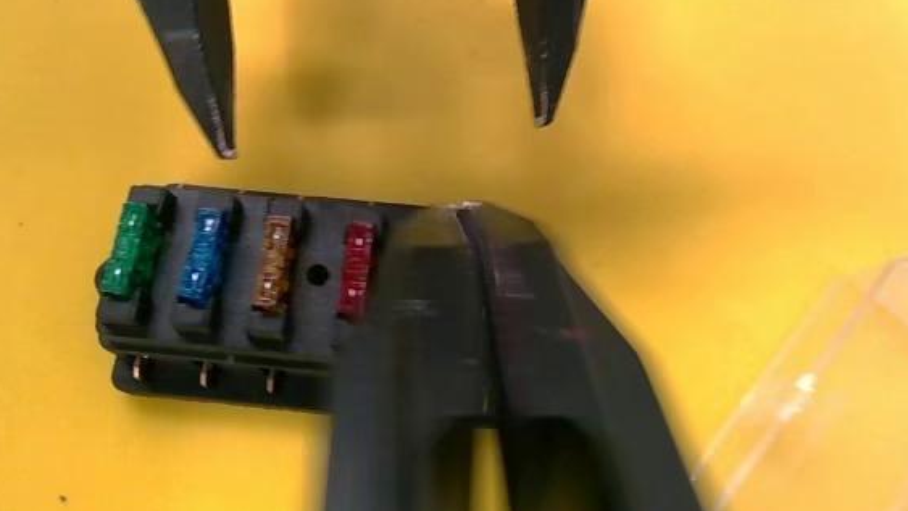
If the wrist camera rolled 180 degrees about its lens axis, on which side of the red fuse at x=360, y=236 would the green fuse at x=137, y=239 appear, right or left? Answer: Right.
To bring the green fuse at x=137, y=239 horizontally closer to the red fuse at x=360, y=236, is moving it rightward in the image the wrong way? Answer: No.
